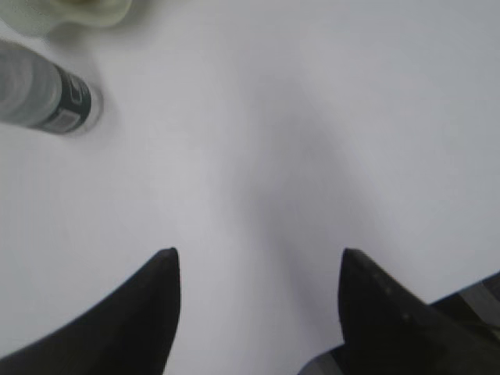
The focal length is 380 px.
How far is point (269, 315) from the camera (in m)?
0.37
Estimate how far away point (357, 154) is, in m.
0.37
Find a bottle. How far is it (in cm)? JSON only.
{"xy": [44, 98], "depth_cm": 27.6}
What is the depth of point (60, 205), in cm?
36.7
